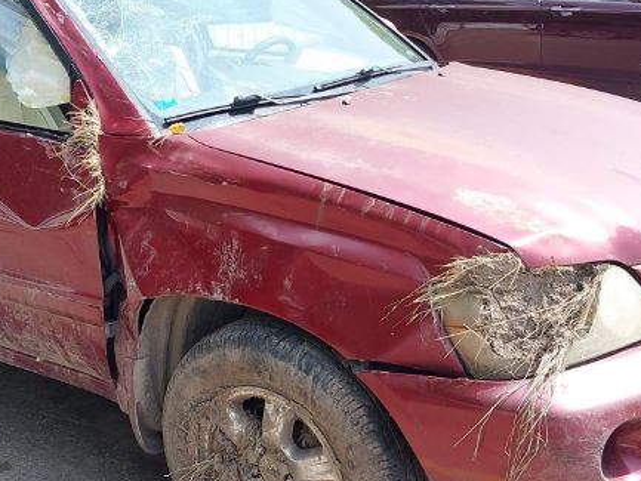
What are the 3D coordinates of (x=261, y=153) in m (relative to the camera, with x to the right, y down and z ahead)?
(-0.17, -0.24, 2.99)

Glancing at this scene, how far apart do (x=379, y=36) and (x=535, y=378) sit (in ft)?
6.93

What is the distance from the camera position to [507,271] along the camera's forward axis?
2.58 meters

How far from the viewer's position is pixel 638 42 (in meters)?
8.89

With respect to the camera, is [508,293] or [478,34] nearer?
[508,293]

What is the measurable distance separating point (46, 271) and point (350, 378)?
1.16m

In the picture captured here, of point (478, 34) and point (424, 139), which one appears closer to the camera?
point (424, 139)

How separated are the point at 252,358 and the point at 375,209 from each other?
0.54 m

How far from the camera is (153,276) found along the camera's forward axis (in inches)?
122

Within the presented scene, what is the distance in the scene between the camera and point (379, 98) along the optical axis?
11.9ft

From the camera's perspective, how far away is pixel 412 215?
2687mm

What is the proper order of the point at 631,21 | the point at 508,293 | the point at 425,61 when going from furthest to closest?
1. the point at 631,21
2. the point at 425,61
3. the point at 508,293

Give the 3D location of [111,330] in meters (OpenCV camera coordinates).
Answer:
(-0.65, 0.28, 3.32)

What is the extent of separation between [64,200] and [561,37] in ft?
21.9

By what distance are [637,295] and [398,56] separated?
174 cm

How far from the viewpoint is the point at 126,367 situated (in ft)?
10.8

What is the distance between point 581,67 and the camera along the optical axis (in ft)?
29.9

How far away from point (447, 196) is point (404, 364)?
1.46 ft

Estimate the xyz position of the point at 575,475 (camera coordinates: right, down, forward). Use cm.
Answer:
(60, 56, 262)

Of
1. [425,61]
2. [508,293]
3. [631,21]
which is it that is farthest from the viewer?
[631,21]

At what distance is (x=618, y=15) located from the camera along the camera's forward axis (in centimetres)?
890

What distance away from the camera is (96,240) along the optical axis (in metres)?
3.23

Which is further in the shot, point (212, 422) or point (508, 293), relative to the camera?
point (212, 422)
